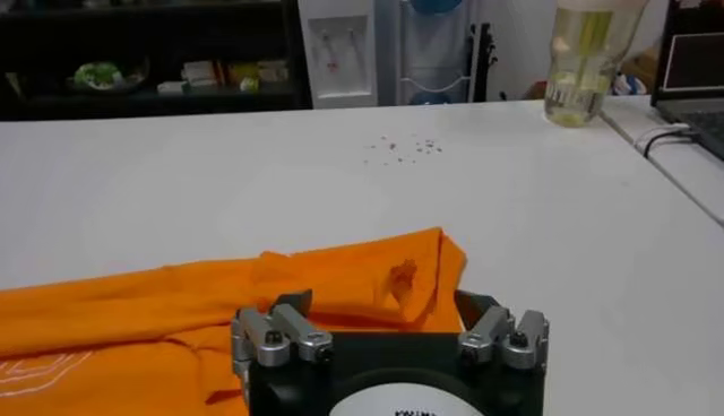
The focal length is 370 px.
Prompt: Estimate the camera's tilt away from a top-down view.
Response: 53 degrees

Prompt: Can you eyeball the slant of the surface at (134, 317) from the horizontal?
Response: 2 degrees

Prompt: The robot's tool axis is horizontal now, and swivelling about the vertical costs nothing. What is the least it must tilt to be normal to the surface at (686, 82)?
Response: 21 degrees

